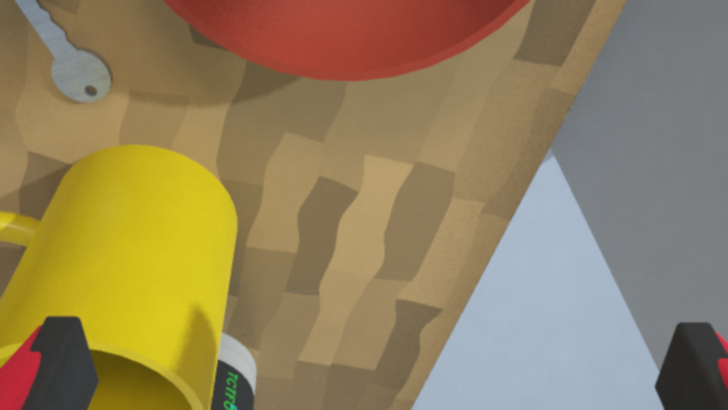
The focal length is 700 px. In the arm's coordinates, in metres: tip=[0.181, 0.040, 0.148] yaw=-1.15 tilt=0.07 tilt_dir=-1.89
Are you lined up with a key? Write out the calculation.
Key: at (68, 57)
Spot straight below the gripper: (353, 65)
Error right in the picture ≈ -0.091 m
Error up in the picture ≈ 0.006 m
Picture right, in the arm's axes = (cos(yaw), sin(yaw)) = (cos(-1.15), sin(-1.15)) = (0.408, -0.913)
Picture up, in the arm's axes = (-sin(yaw), cos(yaw)) = (0.913, 0.408)
Move = error right * picture right + error up * picture up = -0.091 * (0.408, -0.913) + 0.006 * (0.913, 0.408) = (-0.032, 0.086) m
Goal = tip + move = (0.181, 0.040) + (-0.032, 0.086) = (0.149, 0.126) m
Distance to move = sqrt((-0.032)^2 + 0.086^2) = 0.092 m
Lined up (within 0.02 m)? 0.092 >= 0.02, so no
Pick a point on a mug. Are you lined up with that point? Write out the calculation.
Mug: at (130, 273)
Spot straight below the gripper: (353, 65)
Error right in the picture ≈ -0.066 m
Error up in the picture ≈ -0.032 m
Picture right, in the arm's axes = (cos(yaw), sin(yaw)) = (cos(-1.15), sin(-1.15)) = (0.408, -0.913)
Picture up, in the arm's axes = (-sin(yaw), cos(yaw)) = (0.913, 0.408)
Move = error right * picture right + error up * picture up = -0.066 * (0.408, -0.913) + (-0.032) * (0.913, 0.408) = (-0.056, 0.047) m
Goal = tip + move = (0.181, 0.040) + (-0.056, 0.047) = (0.125, 0.087) m
Distance to move = sqrt((-0.056)^2 + 0.047^2) = 0.073 m
Lined up (within 0.02 m)? 0.073 >= 0.02, so no
